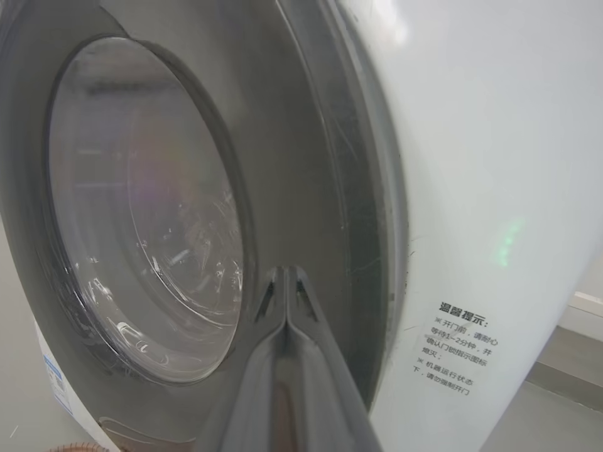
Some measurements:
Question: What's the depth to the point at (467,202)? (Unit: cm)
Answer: 14.6 centimeters

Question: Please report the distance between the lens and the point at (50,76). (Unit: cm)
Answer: 24.8 centimeters

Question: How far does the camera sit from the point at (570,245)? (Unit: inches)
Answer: 5.1 inches

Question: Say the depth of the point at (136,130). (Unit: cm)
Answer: 27.9 centimeters

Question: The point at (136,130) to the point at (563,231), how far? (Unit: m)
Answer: 0.310 meters

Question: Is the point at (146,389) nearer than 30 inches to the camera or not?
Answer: Yes

